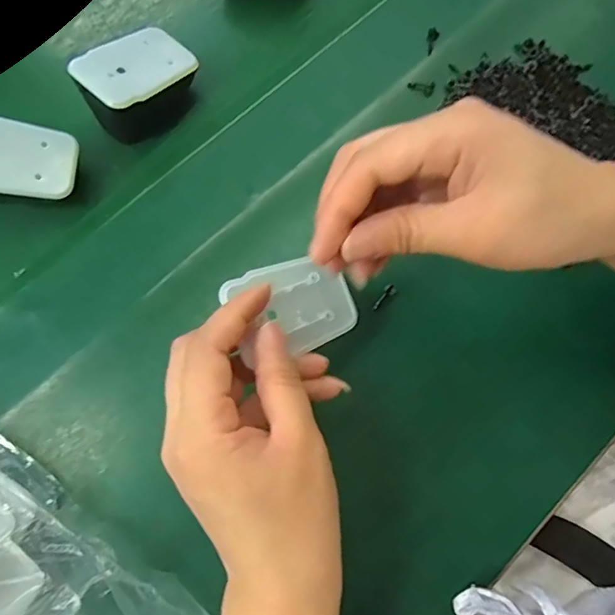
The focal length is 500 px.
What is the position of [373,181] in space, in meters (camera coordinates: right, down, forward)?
(0.026, -0.049, 0.195)

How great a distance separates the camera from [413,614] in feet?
0.884

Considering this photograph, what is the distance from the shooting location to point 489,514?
0.291 meters

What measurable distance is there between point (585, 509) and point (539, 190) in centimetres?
21.3

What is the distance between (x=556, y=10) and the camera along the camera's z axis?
1.211ft

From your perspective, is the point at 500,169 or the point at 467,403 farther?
the point at 467,403

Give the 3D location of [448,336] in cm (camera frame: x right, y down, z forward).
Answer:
(8.6, 1.8, 30.8)

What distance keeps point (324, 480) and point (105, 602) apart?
14.2 cm

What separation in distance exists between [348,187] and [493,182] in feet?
0.177

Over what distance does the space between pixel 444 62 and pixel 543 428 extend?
0.793 feet

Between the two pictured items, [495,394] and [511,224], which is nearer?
[511,224]

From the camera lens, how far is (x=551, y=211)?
186mm

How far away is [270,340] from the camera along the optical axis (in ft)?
0.723

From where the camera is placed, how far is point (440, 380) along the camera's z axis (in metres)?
0.310

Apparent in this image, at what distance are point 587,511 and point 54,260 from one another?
34.9cm

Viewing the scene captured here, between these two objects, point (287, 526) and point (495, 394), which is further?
point (495, 394)

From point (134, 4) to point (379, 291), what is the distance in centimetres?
25.5

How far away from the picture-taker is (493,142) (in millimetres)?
184

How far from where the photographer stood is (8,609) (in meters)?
0.202

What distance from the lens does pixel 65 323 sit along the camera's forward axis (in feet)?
0.953

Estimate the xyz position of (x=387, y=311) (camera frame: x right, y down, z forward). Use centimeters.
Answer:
(4.8, 0.2, 30.3)
